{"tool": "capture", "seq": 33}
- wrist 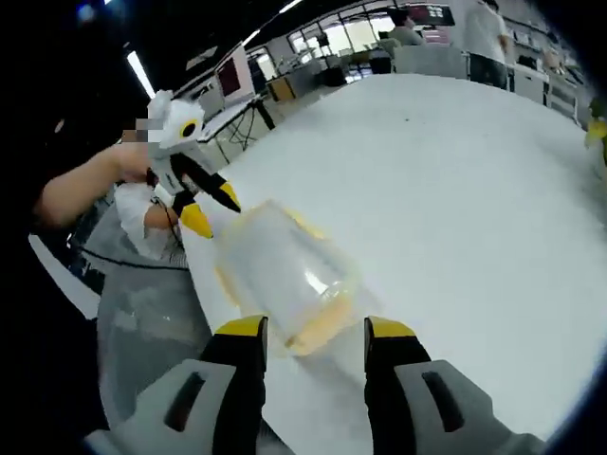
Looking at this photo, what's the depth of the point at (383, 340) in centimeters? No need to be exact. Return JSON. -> {"answer_cm": 8}
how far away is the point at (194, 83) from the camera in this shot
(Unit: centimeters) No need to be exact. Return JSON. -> {"answer_cm": 381}
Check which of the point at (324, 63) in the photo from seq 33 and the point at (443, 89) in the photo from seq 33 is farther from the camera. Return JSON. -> {"answer": "point at (324, 63) in the photo from seq 33"}
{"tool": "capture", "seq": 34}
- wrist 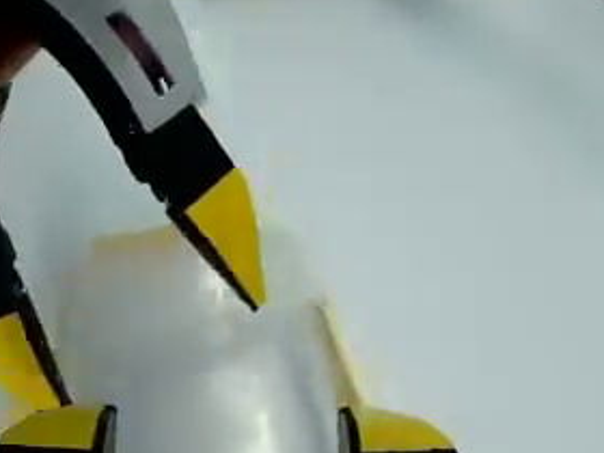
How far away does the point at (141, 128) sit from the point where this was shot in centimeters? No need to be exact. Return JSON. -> {"answer_cm": 11}
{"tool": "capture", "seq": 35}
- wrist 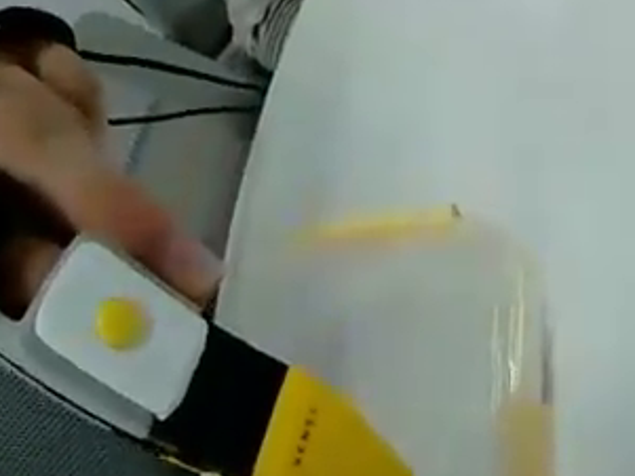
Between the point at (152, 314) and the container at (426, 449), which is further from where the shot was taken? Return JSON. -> {"answer": "container at (426, 449)"}
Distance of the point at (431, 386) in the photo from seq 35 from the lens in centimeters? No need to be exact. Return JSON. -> {"answer_cm": 19}
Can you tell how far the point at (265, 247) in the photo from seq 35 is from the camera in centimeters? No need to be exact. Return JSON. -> {"answer_cm": 29}
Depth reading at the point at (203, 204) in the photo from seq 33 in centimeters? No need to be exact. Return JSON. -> {"answer_cm": 55}
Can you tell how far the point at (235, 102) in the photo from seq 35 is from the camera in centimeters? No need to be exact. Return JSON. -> {"answer_cm": 38}
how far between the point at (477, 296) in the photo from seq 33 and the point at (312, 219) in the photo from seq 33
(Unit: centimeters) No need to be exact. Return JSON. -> {"answer_cm": 26}
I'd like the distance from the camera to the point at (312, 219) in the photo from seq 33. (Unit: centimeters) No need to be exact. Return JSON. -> {"answer_cm": 32}
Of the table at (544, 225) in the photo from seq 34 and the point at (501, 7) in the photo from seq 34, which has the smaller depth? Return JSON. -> {"answer": "table at (544, 225) in the photo from seq 34"}
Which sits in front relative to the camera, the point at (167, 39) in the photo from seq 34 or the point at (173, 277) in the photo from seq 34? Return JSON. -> {"answer": "point at (167, 39) in the photo from seq 34"}
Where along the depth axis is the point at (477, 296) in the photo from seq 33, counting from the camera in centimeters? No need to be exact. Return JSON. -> {"answer_cm": 15}
